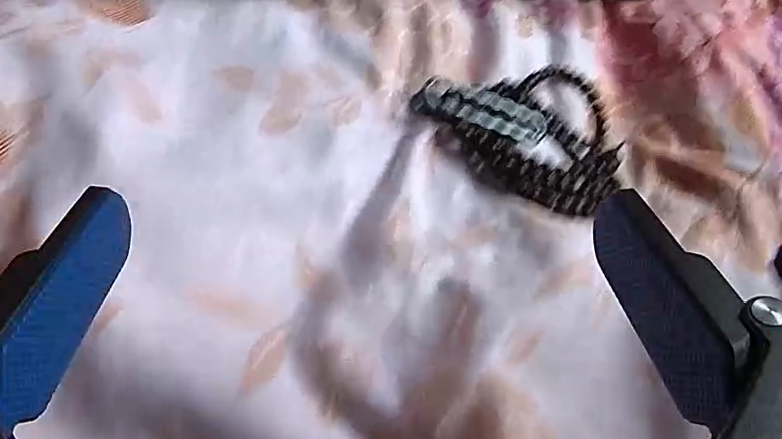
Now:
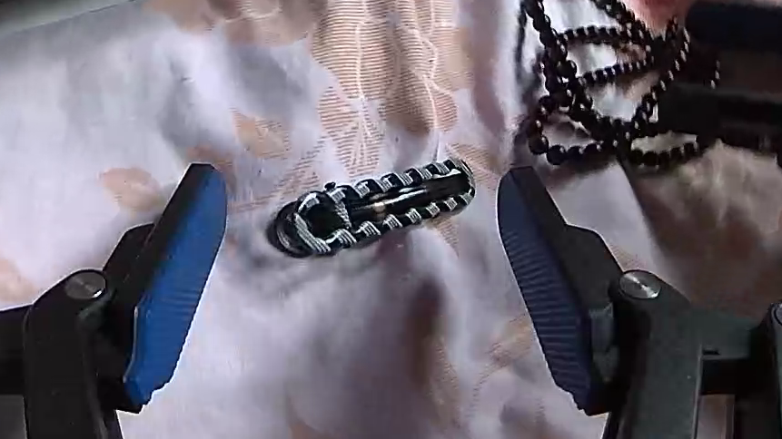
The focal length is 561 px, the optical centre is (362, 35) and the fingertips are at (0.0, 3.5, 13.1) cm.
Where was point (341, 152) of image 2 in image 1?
[375, 104]
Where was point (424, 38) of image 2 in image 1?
[443, 55]
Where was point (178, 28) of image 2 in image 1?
[287, 4]
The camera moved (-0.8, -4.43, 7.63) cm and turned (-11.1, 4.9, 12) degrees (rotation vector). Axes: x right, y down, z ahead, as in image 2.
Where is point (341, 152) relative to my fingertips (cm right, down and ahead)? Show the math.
In image 1: (375, 104)
Lens distortion: small
Corrected for the turn = (375, 104) rotated by (11.1, -4.9, -12) degrees = (330, -4)
Shift in y = -4 - 152 = -156 px
Pixels from centre = -4 - 35 = -39 px
Depth = (focal length × move down - pixels from centre × move ahead) / shift = (561 × (-4.43) - (-39) × 7.63) / (-156) = (-2485.23 - (-297.57)) / (-156) = -2187.66 / (-156) = 14.0 cm
Right of the camera = (x - centre x) × depth / focal length = (341 - 362) × 14.0 / 561 = -0.5 cm
Down from the camera = (y - centre y) × depth / focal length = (152 - 35) × 14.0 / 561 = 2.9 cm
From the fingertips = (right, down, depth) - fingertips = (-0.5, 2.9, 14.0) - (0.0, 3.5, 13.1) = (-0.5, -0.6, 0.9) cm
Between the fingers? maybe
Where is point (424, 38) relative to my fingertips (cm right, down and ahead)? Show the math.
In image 1: (443, 55)
Lens distortion: small
Corrected for the turn = (443, 55) rotated by (11.1, -4.9, -12) degrees = (386, -66)
Shift in y = -66 - 38 = -104 px
Pixels from centre = -66 - 35 = -101 px
Depth = (focal length × move down - pixels from centre × move ahead) / shift = (561 × (-4.43) - (-101) × 7.63) / (-104) = (-2485.23 - (-770.63)) / (-104) = -1714.6 / (-104) = 16.5 cm
Right of the camera = (x - centre x) × depth / focal length = (424 - 362) × 16.5 / 561 = 1.8 cm
Down from the camera = (y - centre y) × depth / focal length = (38 - 35) × 16.5 / 561 = 0.1 cm
From the fingertips = (right, down, depth) - fingertips = (1.8, 0.1, 16.5) - (0.0, 3.5, 13.1) = (1.8, -3.4, 3.4) cm
Between the fingers? no
